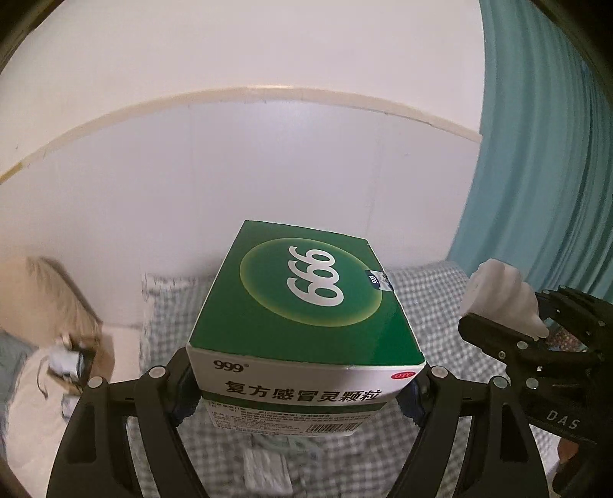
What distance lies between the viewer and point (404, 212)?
1.726 feet

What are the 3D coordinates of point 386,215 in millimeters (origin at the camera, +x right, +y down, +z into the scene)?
(212, -109, 526)

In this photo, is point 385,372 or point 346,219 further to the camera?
point 346,219

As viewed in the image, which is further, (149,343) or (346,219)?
(346,219)

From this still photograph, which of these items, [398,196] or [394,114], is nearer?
[394,114]

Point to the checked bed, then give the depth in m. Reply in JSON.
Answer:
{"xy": [433, 307], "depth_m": 0.501}

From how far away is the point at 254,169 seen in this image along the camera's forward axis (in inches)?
16.50

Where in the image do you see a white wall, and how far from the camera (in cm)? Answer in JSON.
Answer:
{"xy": [268, 172], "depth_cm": 42.8}

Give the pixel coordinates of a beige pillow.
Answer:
[46,295]

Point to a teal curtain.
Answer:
(544, 153)

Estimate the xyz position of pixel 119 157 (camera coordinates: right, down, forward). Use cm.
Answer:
(-35.8, -21.0, 33.9)

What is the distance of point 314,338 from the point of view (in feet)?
0.211

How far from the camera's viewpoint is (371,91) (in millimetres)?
353

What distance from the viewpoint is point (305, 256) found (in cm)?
9.7

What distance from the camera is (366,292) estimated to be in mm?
86

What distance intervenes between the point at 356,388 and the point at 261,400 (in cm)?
3.2

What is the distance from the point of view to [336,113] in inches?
14.82

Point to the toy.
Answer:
(502, 299)

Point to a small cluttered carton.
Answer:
(81,360)

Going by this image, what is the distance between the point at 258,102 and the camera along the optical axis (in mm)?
345

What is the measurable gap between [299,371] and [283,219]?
0.450 meters

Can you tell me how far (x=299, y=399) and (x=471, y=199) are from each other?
2.430 ft

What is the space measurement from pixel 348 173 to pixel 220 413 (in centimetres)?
46.6
